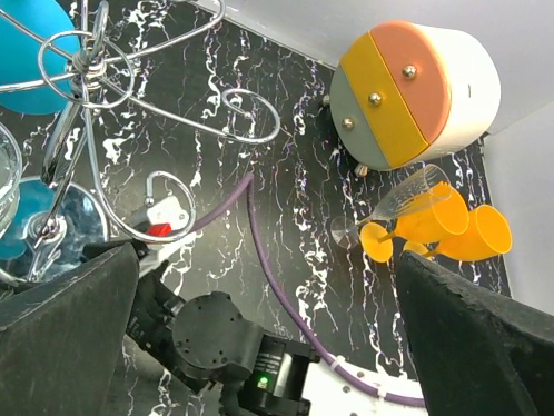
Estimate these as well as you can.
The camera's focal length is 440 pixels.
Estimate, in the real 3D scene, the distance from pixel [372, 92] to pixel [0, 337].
~72.5 cm
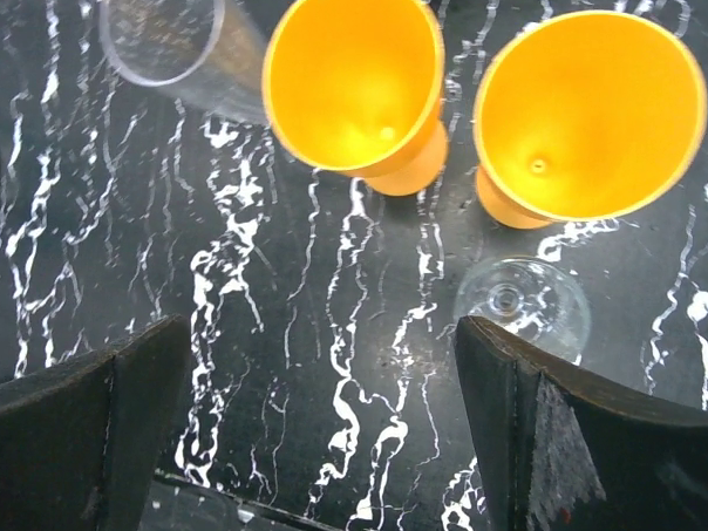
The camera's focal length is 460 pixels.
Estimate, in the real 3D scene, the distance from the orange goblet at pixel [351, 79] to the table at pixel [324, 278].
~16.6 cm
